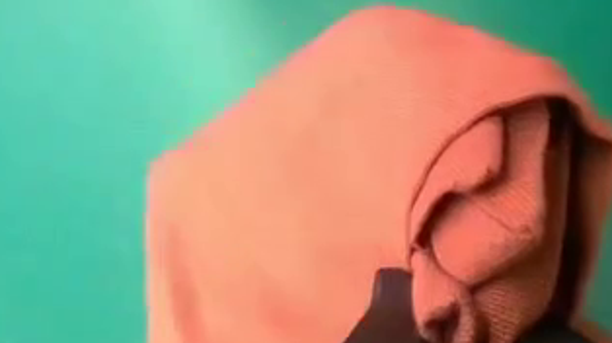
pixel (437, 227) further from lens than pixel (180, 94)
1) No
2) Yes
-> 1) No
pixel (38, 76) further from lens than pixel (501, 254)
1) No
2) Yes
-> 2) Yes
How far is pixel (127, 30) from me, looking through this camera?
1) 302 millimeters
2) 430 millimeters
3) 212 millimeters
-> 1) 302 millimeters
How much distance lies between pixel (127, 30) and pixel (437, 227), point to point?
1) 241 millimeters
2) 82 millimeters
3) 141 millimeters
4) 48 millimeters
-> 1) 241 millimeters
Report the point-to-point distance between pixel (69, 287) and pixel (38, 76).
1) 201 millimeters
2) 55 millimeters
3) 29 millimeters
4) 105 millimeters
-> 4) 105 millimeters
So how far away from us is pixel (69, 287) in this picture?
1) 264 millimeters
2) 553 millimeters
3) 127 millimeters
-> 1) 264 millimeters
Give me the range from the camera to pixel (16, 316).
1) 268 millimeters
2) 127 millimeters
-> 1) 268 millimeters
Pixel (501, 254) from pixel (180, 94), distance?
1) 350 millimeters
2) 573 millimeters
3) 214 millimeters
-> 3) 214 millimeters
